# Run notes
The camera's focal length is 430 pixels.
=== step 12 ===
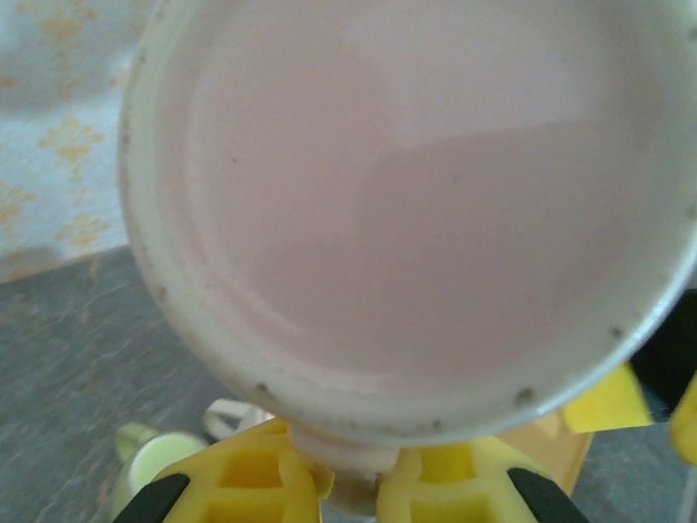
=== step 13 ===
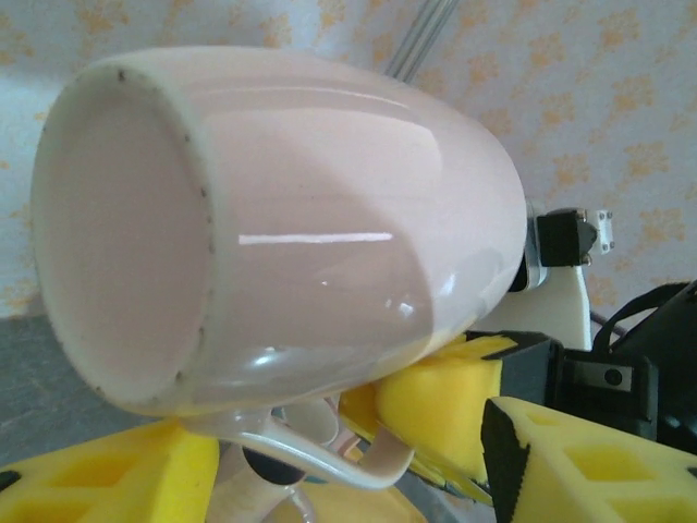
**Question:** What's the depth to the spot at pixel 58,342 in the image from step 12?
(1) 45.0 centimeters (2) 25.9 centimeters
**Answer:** 1

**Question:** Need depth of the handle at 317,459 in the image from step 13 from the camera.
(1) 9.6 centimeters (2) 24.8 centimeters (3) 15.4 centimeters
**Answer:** 1

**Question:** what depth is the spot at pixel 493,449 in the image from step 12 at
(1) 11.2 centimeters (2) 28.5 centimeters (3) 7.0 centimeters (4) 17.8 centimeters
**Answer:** 3

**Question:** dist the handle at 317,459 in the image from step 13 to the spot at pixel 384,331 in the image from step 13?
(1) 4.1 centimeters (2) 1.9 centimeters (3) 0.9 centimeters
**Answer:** 1

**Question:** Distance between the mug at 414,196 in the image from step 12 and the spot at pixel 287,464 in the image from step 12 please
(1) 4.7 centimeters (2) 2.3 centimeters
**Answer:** 1

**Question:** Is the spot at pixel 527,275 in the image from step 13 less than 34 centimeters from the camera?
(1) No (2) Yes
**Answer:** 2

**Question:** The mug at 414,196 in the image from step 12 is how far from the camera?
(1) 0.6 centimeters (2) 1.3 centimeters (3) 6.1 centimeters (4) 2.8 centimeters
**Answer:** 3

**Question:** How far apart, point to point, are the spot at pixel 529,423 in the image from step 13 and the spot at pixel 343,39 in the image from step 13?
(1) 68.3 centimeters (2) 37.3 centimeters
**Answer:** 1

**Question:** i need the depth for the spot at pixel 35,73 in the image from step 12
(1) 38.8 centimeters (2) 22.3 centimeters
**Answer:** 1

